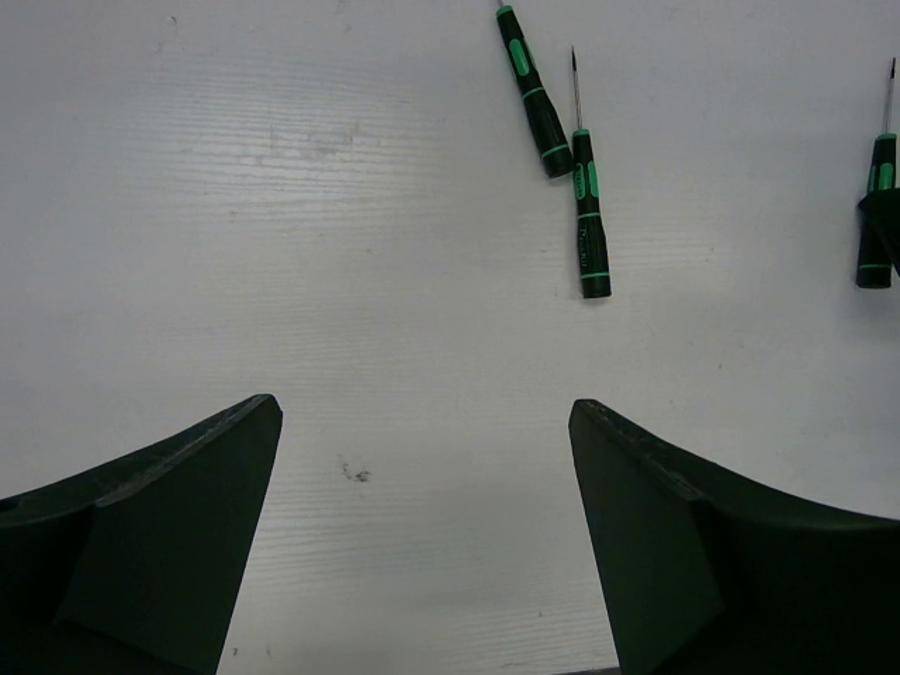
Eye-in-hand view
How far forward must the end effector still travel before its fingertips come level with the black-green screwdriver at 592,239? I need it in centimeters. Approx. 16.6 cm.
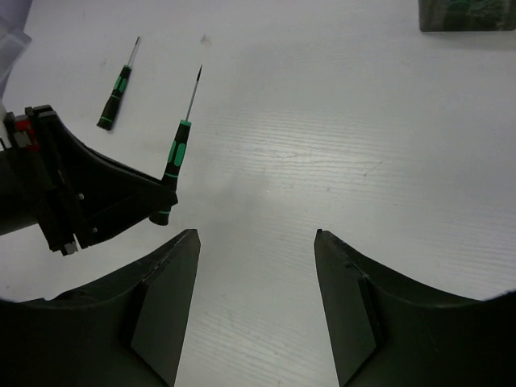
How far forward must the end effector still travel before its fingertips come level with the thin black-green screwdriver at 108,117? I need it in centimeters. Approx. 28.9 cm.
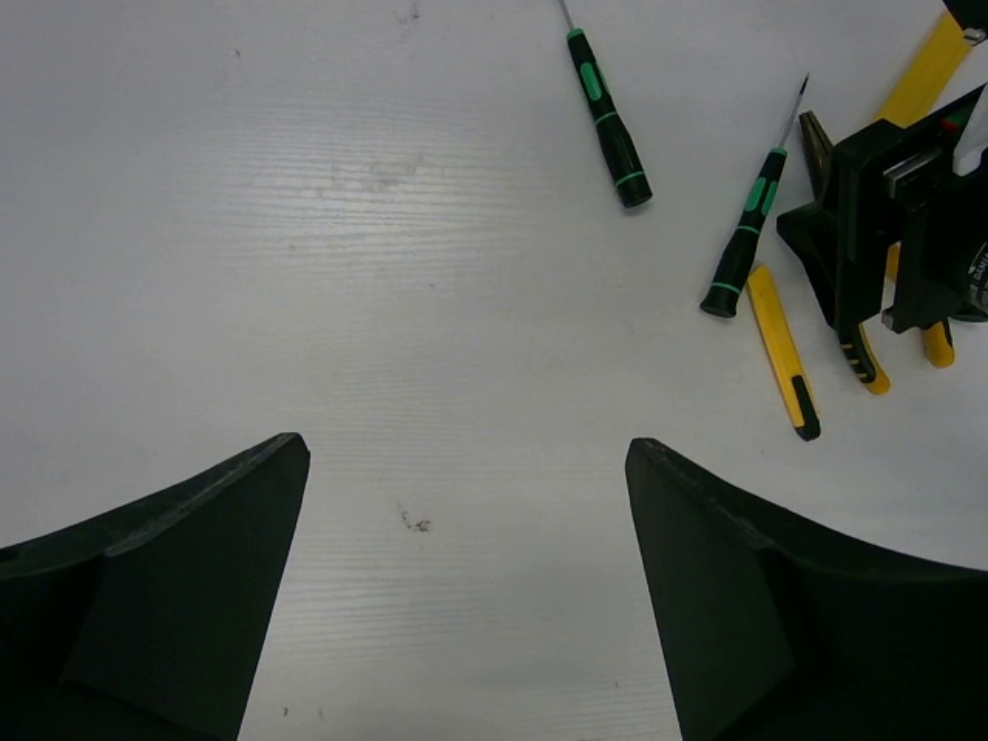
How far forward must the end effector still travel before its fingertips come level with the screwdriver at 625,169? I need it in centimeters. Approx. 20.4 cm.
